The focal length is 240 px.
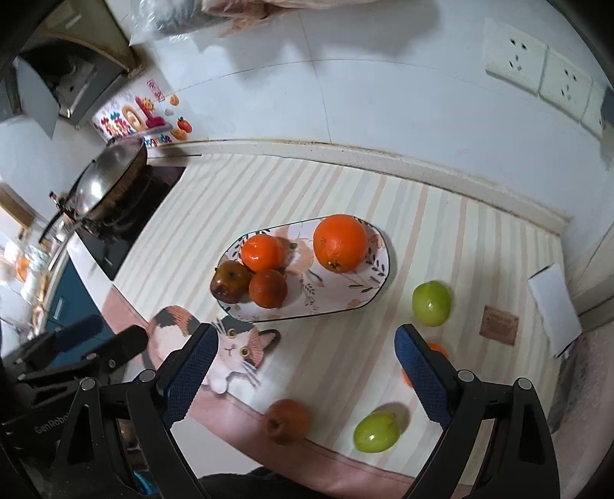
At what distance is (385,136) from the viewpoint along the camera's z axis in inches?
14.78

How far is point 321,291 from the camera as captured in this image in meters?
0.353

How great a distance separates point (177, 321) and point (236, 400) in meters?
0.191

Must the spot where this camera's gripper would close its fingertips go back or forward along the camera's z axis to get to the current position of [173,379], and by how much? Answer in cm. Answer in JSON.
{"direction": "back", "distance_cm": 6.1}

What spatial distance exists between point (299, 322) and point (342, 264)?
111 mm

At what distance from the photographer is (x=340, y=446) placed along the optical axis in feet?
0.818

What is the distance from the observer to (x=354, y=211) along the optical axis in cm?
41.5

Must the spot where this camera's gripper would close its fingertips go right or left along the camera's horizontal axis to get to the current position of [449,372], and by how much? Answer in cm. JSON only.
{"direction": "right", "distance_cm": 5.2}

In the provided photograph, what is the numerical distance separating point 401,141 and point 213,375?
0.517 meters

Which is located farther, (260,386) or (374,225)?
(374,225)

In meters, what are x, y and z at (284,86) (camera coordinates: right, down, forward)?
(-0.038, -0.324, 0.354)

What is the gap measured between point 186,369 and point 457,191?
49.1 centimetres

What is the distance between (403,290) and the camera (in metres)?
0.332

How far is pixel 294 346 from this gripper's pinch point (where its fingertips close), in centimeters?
22.2

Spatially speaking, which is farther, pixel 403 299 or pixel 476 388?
pixel 403 299

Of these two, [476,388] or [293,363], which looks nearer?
[476,388]

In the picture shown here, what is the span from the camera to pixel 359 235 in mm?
306

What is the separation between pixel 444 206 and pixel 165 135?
84.4 centimetres

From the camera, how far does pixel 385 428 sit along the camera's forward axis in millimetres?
215

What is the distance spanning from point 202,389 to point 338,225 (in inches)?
13.30

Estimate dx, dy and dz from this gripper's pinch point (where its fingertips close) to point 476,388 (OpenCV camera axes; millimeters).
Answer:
(58, 8, -71)

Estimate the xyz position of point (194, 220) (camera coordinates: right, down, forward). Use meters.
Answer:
(-0.259, -0.095, 0.507)

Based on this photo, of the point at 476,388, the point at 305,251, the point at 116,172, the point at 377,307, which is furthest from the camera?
the point at 116,172

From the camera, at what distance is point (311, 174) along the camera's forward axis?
1.582 ft

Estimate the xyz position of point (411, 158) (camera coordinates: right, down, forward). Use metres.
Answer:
(0.201, -0.193, 0.389)

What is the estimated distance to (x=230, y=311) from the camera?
13.77 inches

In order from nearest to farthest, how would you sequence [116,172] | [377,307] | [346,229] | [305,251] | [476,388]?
1. [476,388]
2. [346,229]
3. [377,307]
4. [305,251]
5. [116,172]
